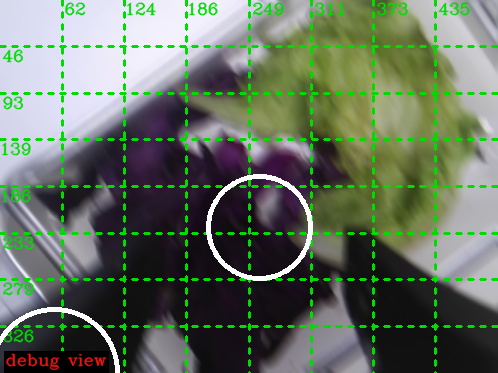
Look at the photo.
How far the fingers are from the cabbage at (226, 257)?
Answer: ~5.4 centimeters.
